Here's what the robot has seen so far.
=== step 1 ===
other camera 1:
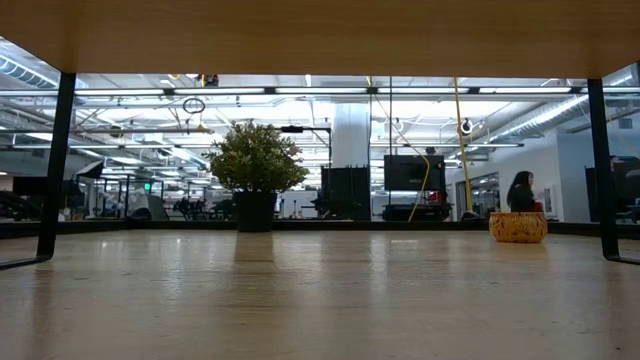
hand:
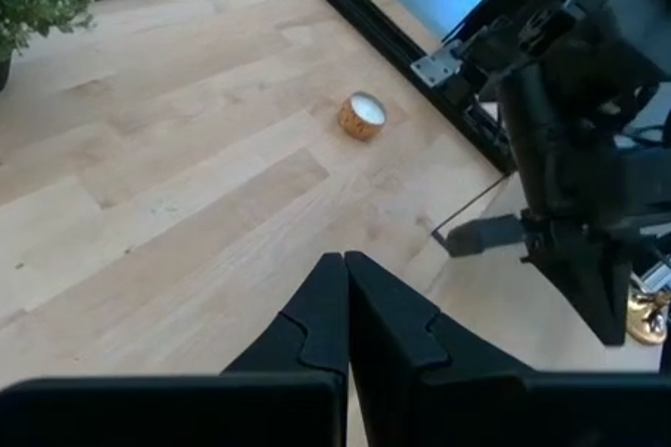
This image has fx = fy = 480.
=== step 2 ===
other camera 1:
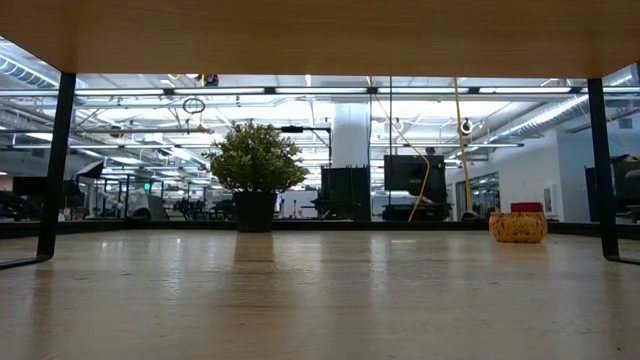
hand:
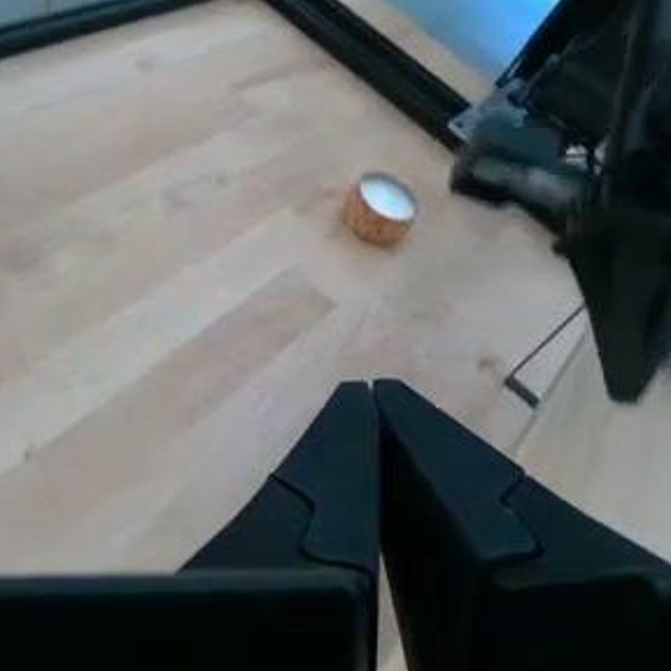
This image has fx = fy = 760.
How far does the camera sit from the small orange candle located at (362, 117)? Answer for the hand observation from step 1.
63.1 cm
